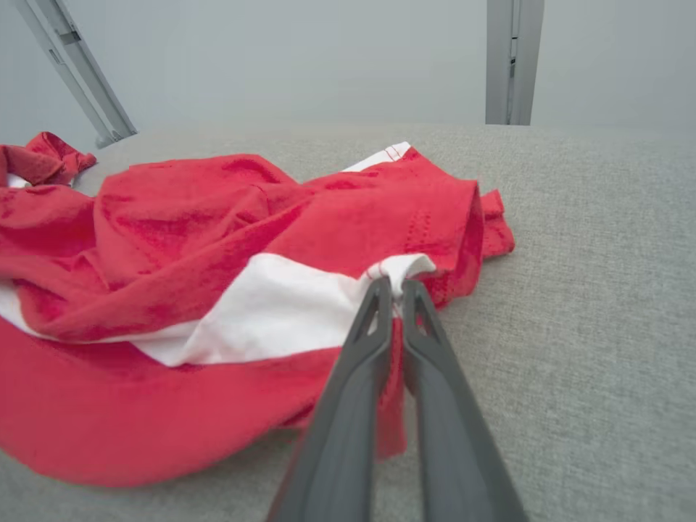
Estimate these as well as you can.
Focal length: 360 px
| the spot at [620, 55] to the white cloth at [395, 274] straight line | 57 cm. |
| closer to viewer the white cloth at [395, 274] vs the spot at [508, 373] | The white cloth at [395, 274]. |
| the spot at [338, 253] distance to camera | 13 cm. |
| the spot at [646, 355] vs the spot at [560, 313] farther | The spot at [560, 313]. |
